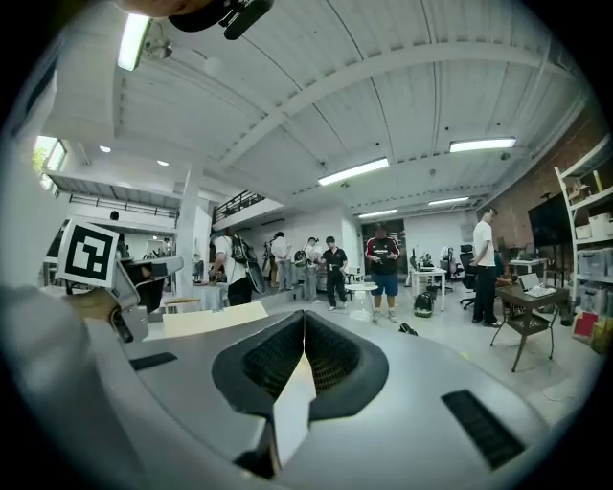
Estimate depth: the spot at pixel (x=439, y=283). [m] 3.051 m
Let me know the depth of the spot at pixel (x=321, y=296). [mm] 3962 mm
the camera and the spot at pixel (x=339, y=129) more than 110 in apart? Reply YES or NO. NO
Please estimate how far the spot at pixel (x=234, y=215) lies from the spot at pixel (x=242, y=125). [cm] 445.0 cm
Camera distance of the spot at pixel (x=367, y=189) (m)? 3.496 m
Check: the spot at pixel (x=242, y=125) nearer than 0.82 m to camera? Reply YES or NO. NO
